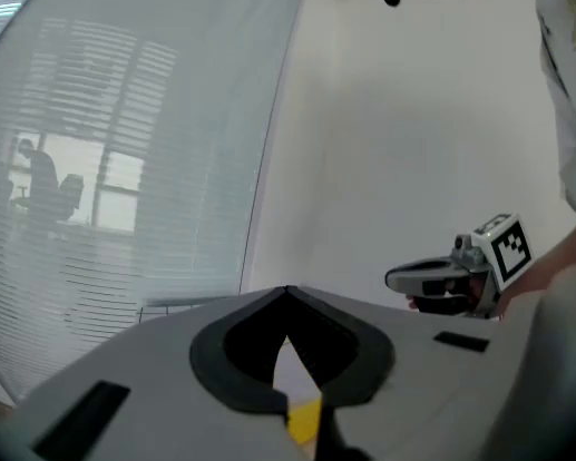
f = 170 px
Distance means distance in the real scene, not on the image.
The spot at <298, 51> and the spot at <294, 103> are 0.273m apart.
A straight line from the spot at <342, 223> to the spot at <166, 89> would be 0.700m long.
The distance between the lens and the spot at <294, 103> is 0.525m.
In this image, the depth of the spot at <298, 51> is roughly 0.474m.
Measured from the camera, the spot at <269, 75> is 0.435m away.
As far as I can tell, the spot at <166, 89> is 0.277m from the camera.
